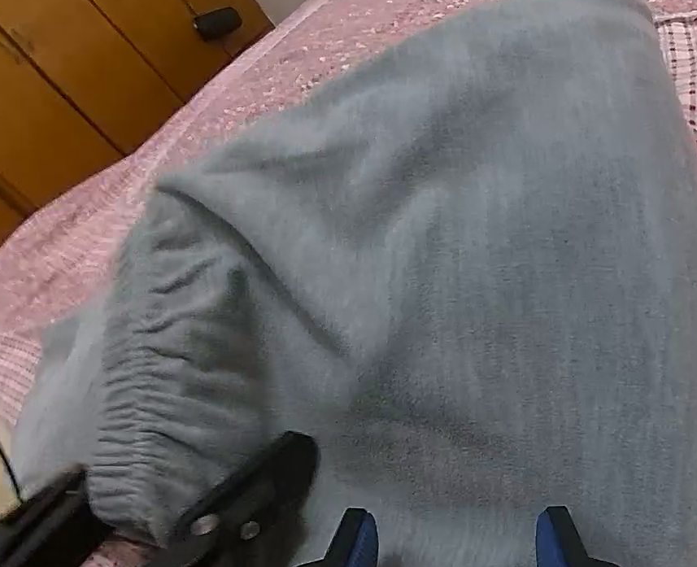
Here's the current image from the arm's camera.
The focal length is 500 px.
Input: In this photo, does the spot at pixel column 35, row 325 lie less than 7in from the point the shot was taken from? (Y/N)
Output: N.
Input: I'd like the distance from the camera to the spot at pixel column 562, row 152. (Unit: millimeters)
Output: Roughly 113mm from the viewpoint.
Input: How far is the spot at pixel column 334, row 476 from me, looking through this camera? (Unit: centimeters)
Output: Maybe 13.0cm.
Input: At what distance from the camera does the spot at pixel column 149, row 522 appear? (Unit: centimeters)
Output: It's roughly 12.4cm from the lens.
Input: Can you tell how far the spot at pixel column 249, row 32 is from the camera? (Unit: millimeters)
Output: The spot at pixel column 249, row 32 sits about 2372mm away.
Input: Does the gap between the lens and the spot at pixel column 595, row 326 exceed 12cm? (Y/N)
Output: N.
